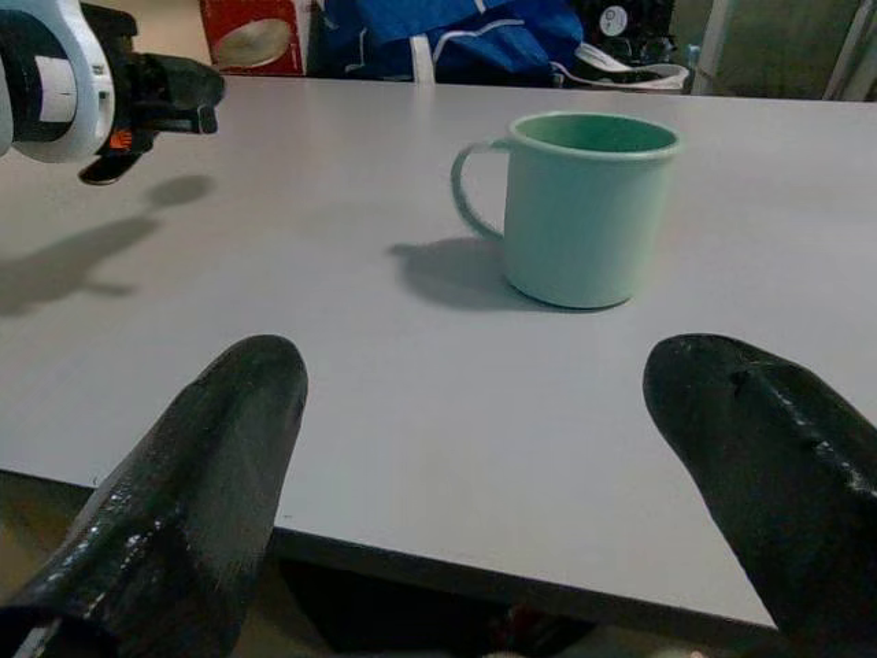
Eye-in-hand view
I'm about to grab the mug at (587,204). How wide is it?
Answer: About 0.077 m.
